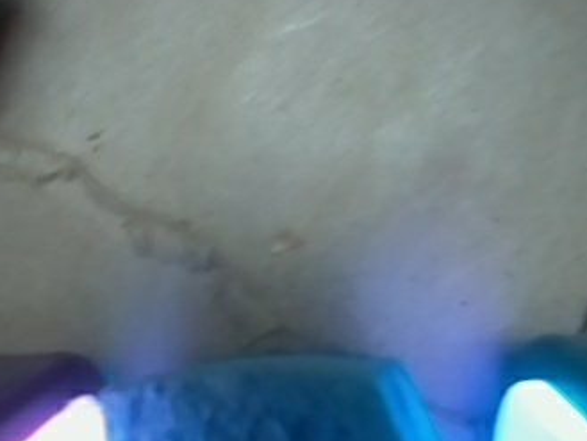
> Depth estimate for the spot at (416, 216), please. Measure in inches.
2.3 inches
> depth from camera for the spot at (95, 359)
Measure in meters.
0.059 meters
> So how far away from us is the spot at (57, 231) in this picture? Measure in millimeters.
59 millimeters
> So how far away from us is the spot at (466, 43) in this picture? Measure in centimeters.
5.9 centimeters
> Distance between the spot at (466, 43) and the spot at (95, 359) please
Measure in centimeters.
4.9 centimeters
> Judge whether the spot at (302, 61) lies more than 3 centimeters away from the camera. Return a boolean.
true
